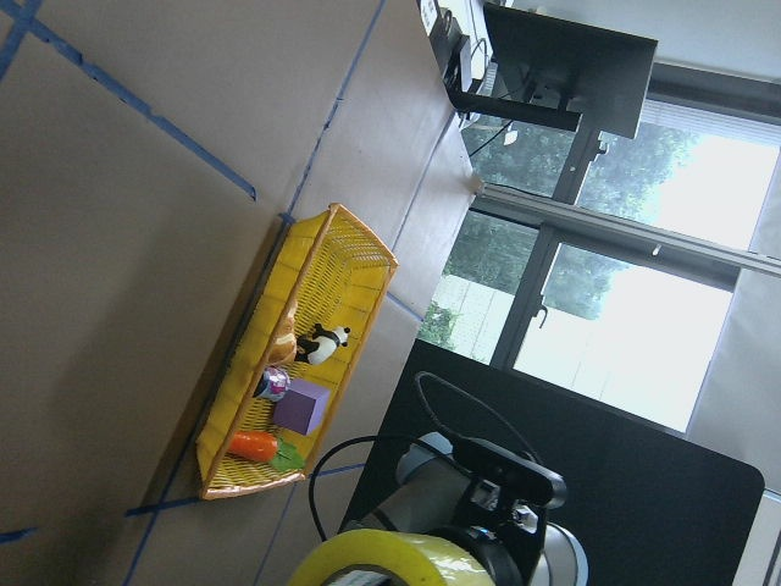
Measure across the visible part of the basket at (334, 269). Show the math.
Real size ≈ 40.5 cm
Opposite edges: (237, 495), (355, 216)
Size in pixels = √((355 − 237)² + (495 − 216)²) = 303 px
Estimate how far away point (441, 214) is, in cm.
136.5
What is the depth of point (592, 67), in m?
1.128
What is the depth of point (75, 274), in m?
0.485
